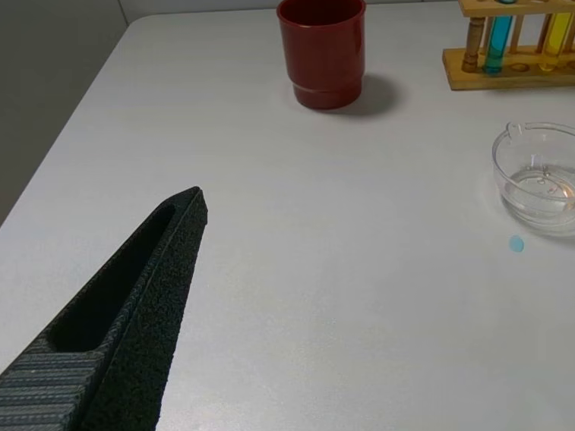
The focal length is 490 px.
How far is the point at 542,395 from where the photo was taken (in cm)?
26.7

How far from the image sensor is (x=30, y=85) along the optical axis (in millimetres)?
801

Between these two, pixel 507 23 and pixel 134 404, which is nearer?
pixel 134 404

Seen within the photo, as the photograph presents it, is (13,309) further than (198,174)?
No

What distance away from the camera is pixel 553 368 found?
0.905ft

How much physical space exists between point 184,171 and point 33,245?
0.421 feet

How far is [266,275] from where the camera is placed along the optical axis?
35.5cm

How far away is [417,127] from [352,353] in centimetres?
23.7

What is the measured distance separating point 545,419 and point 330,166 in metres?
0.254

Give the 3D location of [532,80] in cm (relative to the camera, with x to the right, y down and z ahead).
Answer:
(24.8, -13.7, 46.8)

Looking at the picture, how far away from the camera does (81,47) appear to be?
74.5 centimetres

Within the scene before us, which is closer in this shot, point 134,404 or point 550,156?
point 134,404

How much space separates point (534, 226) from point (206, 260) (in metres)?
0.247

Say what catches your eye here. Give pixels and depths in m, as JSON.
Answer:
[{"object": "yellow-pigment test tube", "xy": [556, 35], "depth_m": 0.457}, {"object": "dark red cup", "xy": [321, 45], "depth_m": 0.432}, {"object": "container", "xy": [551, 127], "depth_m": 0.377}, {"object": "small blue drop", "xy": [516, 243], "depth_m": 0.342}]

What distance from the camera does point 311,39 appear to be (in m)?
0.429

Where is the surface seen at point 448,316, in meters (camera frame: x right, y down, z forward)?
(0.107, 0.066, 0.312)

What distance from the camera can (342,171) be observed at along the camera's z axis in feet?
1.378

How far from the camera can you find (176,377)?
0.311m
